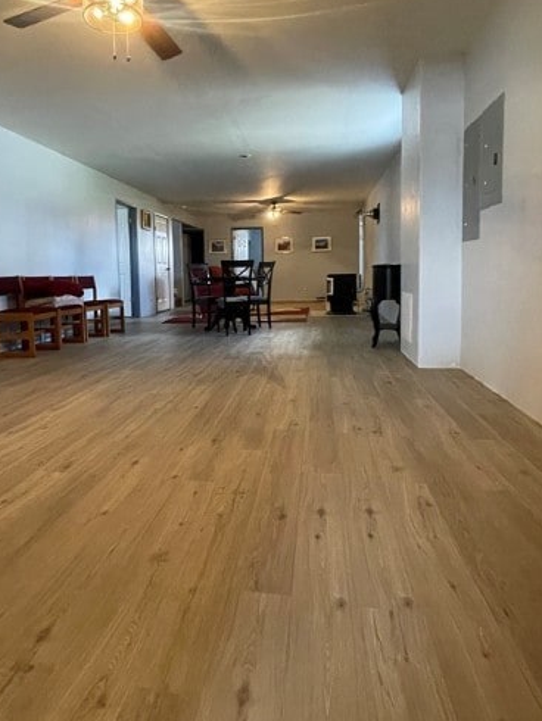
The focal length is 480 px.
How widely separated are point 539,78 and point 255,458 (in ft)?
7.80

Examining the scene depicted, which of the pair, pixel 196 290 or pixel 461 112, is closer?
pixel 461 112

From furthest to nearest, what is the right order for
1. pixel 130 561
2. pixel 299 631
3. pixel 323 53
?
pixel 323 53, pixel 130 561, pixel 299 631

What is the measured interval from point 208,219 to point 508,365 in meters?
11.4

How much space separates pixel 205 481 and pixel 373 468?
0.70 meters

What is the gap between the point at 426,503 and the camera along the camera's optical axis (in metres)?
1.83

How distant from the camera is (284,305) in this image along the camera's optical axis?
12.3 meters

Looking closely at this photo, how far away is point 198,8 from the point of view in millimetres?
2728

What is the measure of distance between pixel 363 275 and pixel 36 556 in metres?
10.5

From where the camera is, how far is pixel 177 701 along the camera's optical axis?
1.00 metres

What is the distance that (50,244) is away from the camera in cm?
610

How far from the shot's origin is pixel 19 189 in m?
5.34

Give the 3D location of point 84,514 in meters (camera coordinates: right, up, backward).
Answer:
(-0.67, -0.53, -1.72)

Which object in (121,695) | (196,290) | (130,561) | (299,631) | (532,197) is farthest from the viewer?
(196,290)

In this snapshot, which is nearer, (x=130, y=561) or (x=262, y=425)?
(x=130, y=561)

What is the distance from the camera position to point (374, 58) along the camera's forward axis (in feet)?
11.9

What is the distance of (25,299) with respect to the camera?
17.0 feet

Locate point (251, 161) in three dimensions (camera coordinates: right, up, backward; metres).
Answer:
(-0.32, 3.03, -6.97)

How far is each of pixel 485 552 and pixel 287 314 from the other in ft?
26.8

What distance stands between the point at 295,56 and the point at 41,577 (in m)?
3.77

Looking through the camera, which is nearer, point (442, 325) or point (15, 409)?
point (15, 409)

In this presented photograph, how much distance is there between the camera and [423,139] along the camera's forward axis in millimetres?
3844

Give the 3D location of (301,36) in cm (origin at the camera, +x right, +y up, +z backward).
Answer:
(21, 230, -320)
